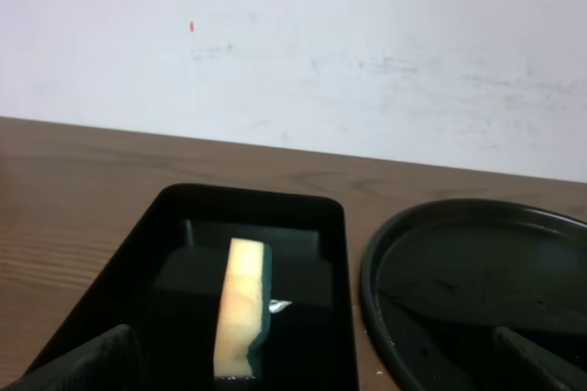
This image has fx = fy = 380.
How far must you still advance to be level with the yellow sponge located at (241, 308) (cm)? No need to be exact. 13 centimetres
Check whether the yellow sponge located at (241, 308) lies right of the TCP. No
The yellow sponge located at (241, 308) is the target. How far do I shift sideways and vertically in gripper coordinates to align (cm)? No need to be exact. Left: 5 centimetres and down: 10 centimetres
